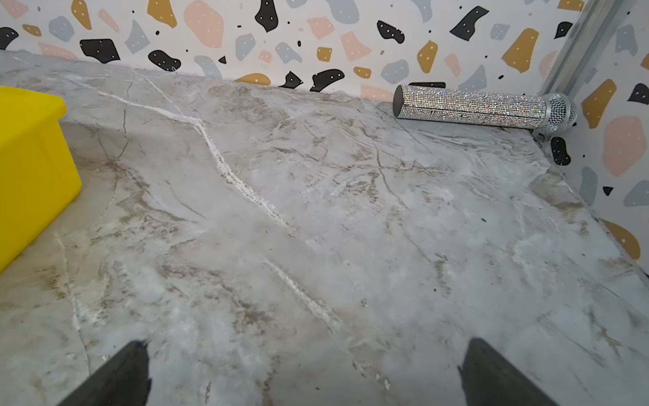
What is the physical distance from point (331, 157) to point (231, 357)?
0.20 meters

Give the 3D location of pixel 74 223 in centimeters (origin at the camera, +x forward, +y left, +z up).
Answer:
(23.7, 19.0, -1.4)

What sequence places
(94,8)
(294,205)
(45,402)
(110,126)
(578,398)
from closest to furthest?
(45,402) < (578,398) < (294,205) < (110,126) < (94,8)

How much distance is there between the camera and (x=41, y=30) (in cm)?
43.4

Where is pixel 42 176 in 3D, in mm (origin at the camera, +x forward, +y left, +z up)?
(214, 198, 18)

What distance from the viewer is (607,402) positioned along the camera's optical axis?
203 millimetres

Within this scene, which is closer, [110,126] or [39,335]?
[39,335]

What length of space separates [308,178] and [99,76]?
325 mm

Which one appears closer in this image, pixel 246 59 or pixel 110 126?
pixel 110 126

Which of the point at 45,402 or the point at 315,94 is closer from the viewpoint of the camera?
the point at 45,402

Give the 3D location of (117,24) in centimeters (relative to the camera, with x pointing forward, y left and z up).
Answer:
(42.7, 29.9, 24.1)

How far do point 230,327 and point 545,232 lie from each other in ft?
0.89

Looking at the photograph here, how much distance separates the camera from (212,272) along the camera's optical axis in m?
0.23

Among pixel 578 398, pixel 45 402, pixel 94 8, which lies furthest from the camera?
pixel 94 8

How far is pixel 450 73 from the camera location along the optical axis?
1.479ft

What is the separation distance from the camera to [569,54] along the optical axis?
420 millimetres

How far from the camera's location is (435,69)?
1.474 feet

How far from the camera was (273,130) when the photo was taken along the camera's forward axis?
14.07 inches

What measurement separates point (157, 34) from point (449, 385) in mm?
509

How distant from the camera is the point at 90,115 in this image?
1.097 ft

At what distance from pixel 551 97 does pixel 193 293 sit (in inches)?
17.96

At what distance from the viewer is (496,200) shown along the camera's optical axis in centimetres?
31.8

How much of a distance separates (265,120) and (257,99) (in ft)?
0.16
